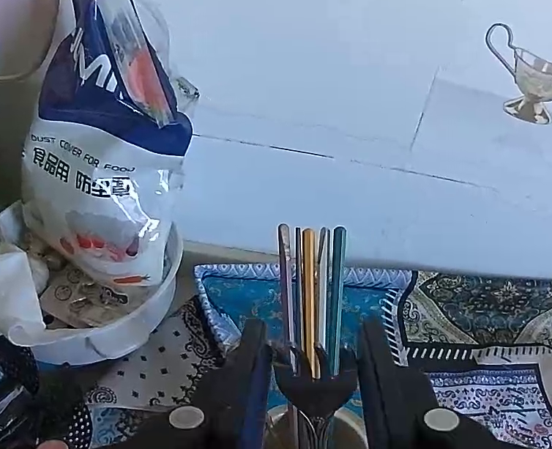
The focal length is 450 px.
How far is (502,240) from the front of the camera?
1.472 ft

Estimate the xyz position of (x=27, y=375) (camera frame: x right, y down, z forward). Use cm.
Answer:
(-19.2, 11.4, 29.3)

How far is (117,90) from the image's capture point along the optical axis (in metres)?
0.255

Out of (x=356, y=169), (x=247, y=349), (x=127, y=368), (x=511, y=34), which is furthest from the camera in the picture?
(x=356, y=169)

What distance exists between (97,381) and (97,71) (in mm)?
244

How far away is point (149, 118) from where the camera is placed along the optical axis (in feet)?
0.868

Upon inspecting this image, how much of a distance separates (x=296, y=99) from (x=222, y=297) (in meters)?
0.225

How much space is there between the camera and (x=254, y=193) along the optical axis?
0.440 m

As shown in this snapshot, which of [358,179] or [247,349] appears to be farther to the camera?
[358,179]

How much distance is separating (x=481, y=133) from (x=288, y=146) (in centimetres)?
18.0

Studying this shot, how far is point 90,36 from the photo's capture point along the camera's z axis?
24.4 centimetres

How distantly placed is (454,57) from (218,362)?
1.161 ft

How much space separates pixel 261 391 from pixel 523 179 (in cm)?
40.1

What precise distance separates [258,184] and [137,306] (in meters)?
0.164

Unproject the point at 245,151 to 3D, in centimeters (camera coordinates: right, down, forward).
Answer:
(-2.9, -6.8, 41.3)

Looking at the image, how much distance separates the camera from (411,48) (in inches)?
13.34

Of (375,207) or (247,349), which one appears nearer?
(247,349)

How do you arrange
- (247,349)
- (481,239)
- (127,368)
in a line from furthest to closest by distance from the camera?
(481,239), (127,368), (247,349)

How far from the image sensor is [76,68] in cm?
25.5

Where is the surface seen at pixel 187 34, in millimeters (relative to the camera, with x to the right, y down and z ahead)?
(-76, -157, 349)

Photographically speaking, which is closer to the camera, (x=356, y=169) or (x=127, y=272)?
(x=127, y=272)

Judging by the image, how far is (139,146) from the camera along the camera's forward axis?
0.288m

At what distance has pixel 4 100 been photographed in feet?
1.261
